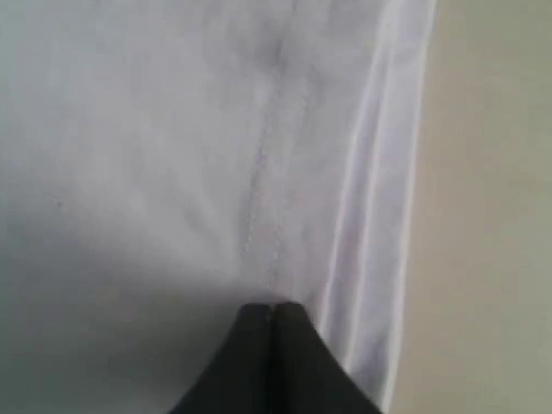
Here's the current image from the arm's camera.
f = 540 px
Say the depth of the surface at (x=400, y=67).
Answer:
Roughly 12.0 cm from the viewpoint.
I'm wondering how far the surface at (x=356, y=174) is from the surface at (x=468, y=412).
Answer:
About 6.0 cm.
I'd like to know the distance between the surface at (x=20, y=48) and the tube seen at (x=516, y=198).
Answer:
No tube in view, so I can't say.
